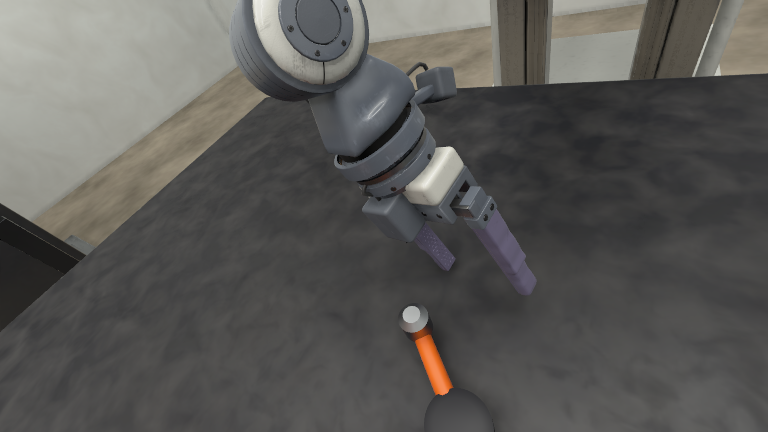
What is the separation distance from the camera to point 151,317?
44.9 centimetres

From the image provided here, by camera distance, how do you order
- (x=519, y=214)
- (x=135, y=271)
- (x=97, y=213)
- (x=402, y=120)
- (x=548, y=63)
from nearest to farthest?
(x=402, y=120), (x=519, y=214), (x=135, y=271), (x=548, y=63), (x=97, y=213)

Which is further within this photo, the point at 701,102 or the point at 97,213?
the point at 97,213

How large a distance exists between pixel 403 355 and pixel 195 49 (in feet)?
16.206

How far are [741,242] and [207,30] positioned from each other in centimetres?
519.1

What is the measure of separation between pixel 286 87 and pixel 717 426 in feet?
1.128

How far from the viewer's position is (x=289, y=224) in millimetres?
491

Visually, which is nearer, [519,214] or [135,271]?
[519,214]

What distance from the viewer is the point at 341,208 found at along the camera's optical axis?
0.478m

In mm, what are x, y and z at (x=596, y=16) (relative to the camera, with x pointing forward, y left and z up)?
(2353, -1543, 1449)

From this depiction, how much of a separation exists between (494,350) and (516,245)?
104 millimetres

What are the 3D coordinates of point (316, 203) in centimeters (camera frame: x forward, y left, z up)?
(50.5, 10.5, 1.9)

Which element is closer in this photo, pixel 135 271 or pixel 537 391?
pixel 537 391

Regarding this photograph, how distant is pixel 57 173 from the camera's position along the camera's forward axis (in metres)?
3.171

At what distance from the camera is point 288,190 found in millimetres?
553

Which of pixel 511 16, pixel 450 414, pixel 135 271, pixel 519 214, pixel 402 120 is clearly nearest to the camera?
pixel 402 120

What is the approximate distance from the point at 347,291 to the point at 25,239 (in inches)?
54.91

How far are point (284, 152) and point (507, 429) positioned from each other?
1.883 feet

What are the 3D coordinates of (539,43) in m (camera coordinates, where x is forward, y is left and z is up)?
(0.694, -0.333, 0.369)

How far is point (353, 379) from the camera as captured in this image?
0.307 meters

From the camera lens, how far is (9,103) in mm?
2845

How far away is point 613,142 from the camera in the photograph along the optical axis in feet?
1.317

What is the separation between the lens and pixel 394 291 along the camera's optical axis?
1.171ft
